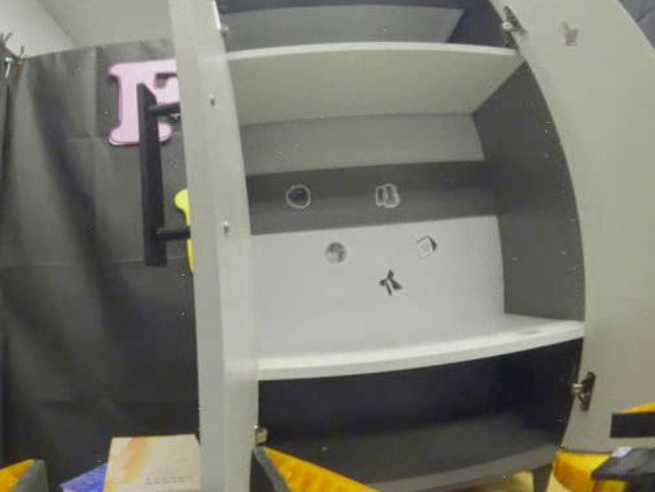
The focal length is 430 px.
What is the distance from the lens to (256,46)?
0.745 metres

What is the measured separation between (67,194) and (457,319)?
1.047 metres

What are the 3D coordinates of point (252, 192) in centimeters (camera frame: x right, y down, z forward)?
(-14.2, -11.7, 79.6)

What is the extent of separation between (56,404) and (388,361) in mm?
968

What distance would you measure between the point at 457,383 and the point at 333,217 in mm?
435

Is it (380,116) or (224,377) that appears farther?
(380,116)

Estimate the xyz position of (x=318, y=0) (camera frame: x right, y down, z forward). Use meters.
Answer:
(0.037, -0.467, 0.623)

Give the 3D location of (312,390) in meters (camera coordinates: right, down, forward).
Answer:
(-0.010, 0.288, 0.723)

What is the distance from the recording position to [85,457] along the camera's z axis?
0.918 metres

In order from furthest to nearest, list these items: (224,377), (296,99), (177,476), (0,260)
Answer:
(0,260), (296,99), (177,476), (224,377)

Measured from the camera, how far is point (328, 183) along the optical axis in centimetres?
81.4

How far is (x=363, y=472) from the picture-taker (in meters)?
0.502

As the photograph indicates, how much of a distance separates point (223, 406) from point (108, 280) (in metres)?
0.936

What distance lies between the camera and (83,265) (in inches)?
38.46

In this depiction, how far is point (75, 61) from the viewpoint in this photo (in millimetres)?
1037

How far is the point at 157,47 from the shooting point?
112.0 centimetres

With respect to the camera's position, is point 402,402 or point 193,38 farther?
point 402,402

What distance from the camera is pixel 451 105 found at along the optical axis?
795mm

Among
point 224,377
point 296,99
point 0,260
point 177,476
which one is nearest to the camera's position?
point 224,377

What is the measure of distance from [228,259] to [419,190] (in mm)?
635

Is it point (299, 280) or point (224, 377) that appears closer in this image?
point (224, 377)

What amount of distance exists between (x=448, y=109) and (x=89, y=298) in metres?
1.025

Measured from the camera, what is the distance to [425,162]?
839 millimetres
